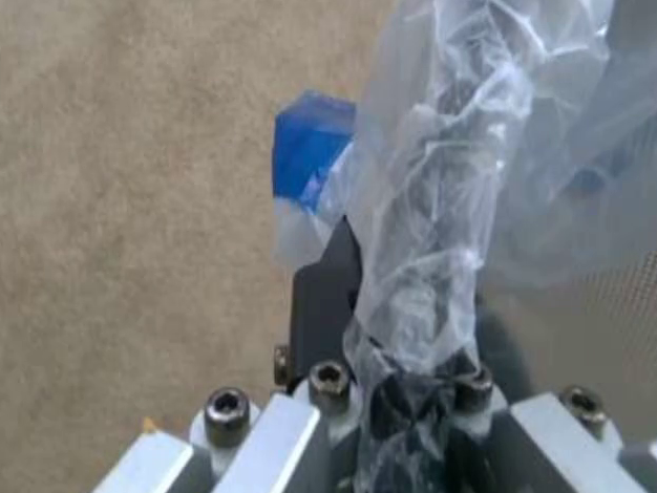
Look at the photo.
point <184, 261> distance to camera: 53.1 cm
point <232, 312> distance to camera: 52.3 cm
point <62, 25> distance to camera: 61.9 cm
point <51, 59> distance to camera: 59.3 cm
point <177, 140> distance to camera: 59.5 cm
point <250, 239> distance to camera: 56.4 cm
